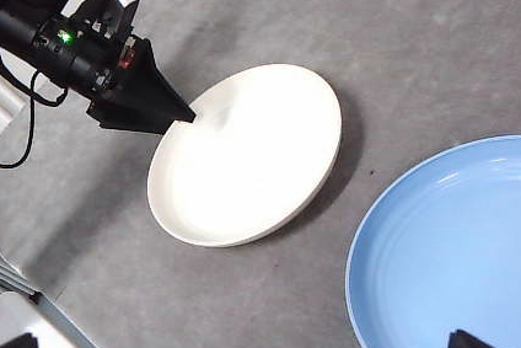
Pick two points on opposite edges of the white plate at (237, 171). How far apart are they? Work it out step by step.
True span ≈ 19.4 cm
Edge pixels: (170, 233), (323, 80)
Apparent span = √((323 - 170)² + (233 - 80)²) = 216 px
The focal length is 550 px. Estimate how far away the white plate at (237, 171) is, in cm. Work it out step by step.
Depth = focal length · true span / apparent span = 550 · 19.4 / 216 = 49.4 cm
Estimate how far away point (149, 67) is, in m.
0.496
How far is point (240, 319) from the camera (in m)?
0.446
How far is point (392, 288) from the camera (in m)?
0.388
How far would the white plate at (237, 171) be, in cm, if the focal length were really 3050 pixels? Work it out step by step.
Depth = focal length · true span / apparent span = 3050 · 19.4 / 216 = 273.9 cm
